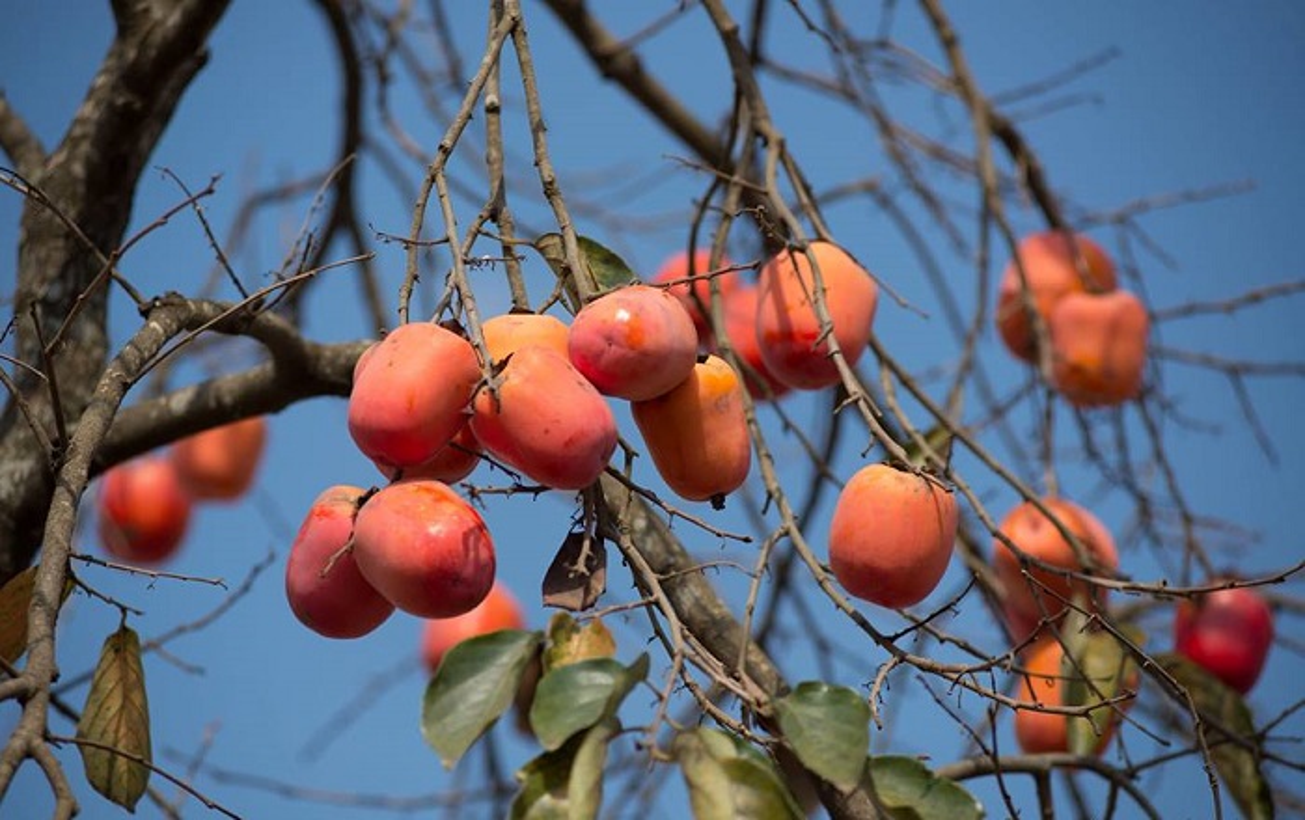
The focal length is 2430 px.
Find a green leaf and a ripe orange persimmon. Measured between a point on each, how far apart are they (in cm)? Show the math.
Green leaf: pixel (118, 722), depth ≈ 125.6 cm
Ripe orange persimmon: pixel (700, 433), depth ≈ 124.5 cm
Gap across the image ≈ 33.6 cm
Depth gap = 125.6 − 124.5 = 1.1 cm
Total distance = √(gap across the image² + depth gap²) = √(33.6² + 1.1²) = 33.6 cm
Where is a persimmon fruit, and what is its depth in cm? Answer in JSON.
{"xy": [332, 571], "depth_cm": 119.7}
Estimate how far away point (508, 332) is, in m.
1.200
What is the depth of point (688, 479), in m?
1.262
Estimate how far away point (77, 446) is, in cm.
119.1
